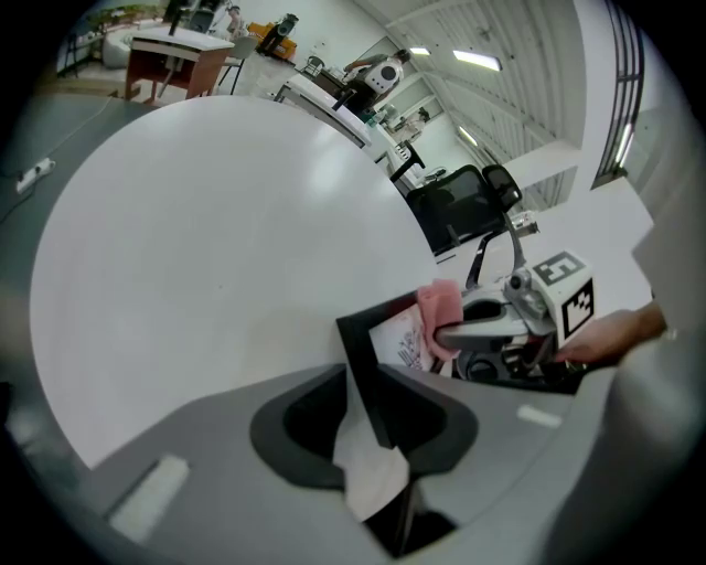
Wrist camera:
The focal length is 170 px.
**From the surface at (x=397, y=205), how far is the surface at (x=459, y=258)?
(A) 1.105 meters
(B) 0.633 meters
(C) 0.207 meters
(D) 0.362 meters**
(A)

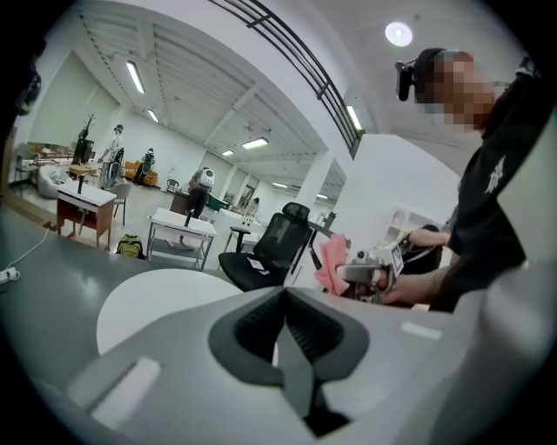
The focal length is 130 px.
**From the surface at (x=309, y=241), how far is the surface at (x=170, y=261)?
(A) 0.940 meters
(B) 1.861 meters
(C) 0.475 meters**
(B)

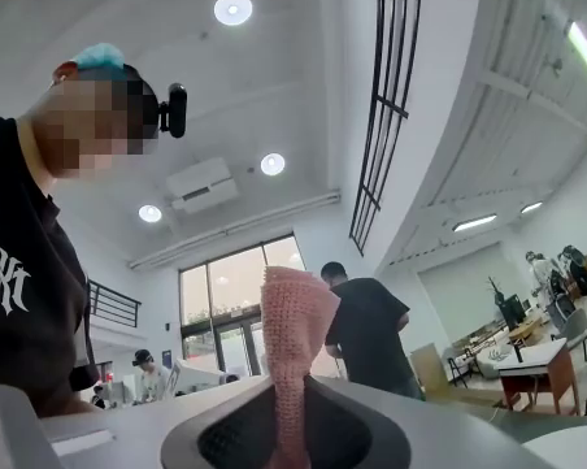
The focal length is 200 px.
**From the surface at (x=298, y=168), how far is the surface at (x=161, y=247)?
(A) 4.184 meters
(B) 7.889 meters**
(A)

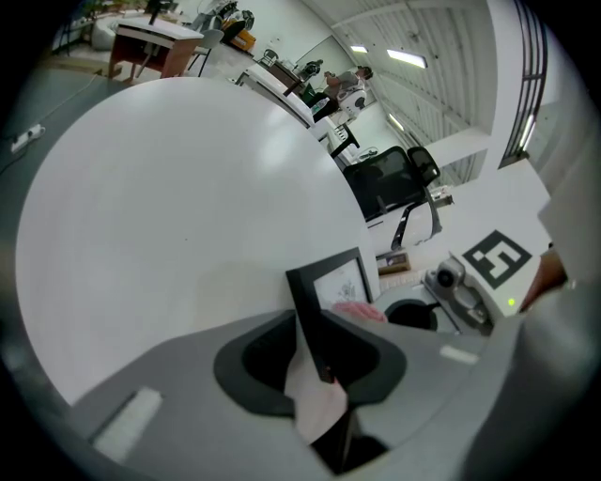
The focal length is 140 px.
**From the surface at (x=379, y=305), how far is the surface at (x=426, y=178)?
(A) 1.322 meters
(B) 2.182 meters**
(A)

